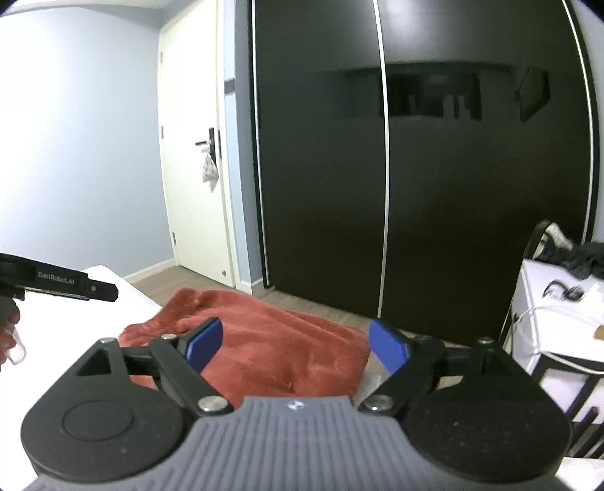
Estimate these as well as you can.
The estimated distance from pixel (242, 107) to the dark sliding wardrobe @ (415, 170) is 98 centimeters.
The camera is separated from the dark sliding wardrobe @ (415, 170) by 105 centimeters.
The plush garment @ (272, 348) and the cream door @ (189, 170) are 170 centimeters apart.
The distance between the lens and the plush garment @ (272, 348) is 30 centimeters.
